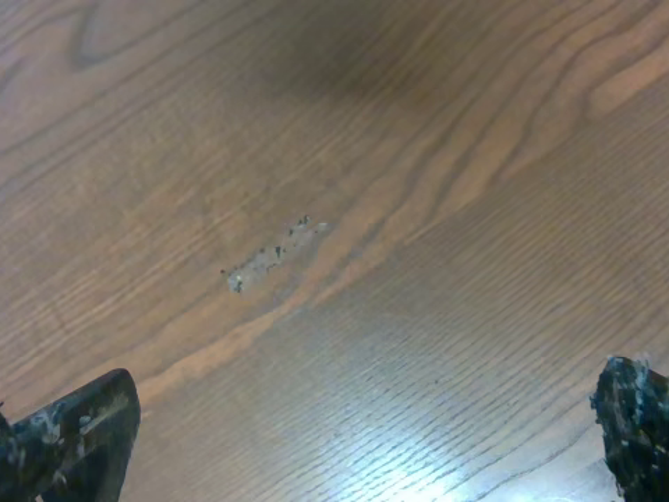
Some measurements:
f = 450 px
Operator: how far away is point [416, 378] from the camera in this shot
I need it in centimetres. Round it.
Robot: 30 cm
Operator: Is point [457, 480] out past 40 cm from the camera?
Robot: nope
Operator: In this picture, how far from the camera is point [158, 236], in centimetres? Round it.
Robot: 34 cm
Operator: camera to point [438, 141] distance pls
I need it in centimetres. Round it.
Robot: 31 cm
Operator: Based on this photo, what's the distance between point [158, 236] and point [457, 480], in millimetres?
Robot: 269 mm
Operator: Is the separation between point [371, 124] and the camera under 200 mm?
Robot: nope
